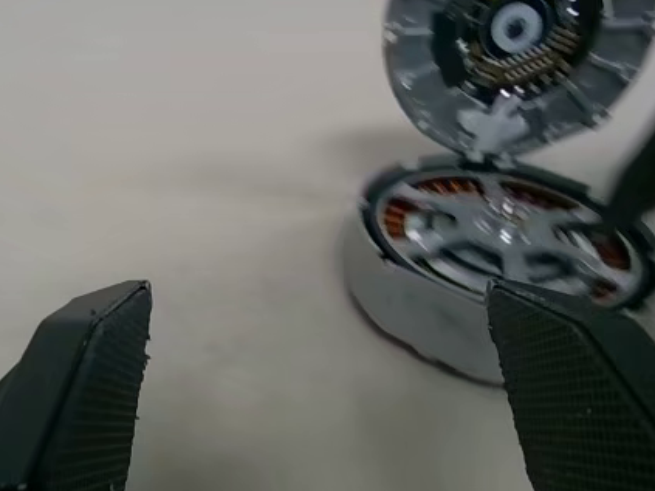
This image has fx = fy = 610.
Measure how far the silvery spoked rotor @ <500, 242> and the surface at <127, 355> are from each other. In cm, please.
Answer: 14 centimeters
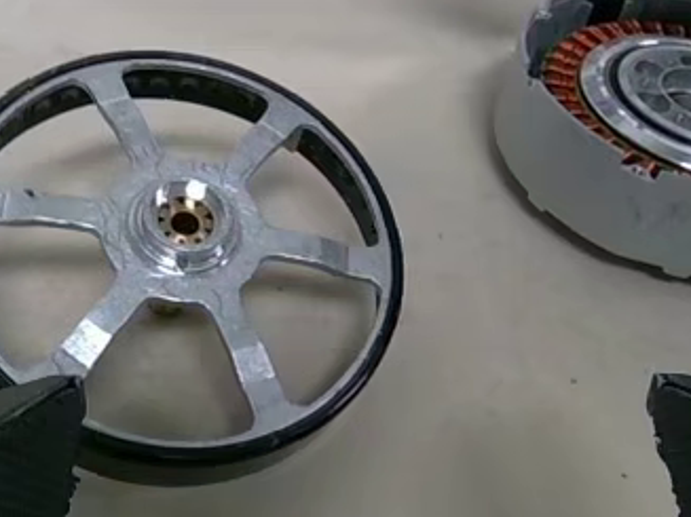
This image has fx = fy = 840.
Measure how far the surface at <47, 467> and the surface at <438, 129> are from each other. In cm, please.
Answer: 15 centimeters
